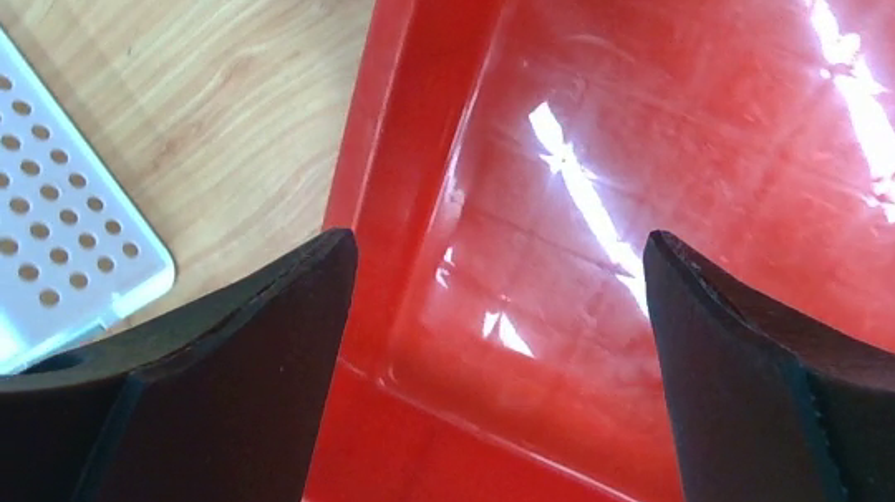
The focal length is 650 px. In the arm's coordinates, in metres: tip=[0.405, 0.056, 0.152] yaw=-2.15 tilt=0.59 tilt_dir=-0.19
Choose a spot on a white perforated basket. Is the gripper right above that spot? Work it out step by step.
White perforated basket: at (83, 260)
Spot straight below the gripper: (588, 113)
Offset right in the image ~ -0.245 m
Offset up in the image ~ -0.081 m
Image right, in the arm's axes = (cos(yaw), sin(yaw)) = (cos(-2.15), sin(-2.15)) = (-0.547, -0.837)
Image up, in the arm's axes = (-sin(yaw), cos(yaw)) = (0.837, -0.547)
Move = offset right * image right + offset up * image up = -0.245 * (-0.547, -0.837) + (-0.081) * (0.837, -0.547) = (0.066, 0.249) m
Goal = tip + move = (0.405, 0.056) + (0.066, 0.249) = (0.471, 0.305) m
Length of the move = sqrt(0.066**2 + 0.249**2) = 0.258 m
Lined up (within 0.02 m)? 0.258 >= 0.02, so no
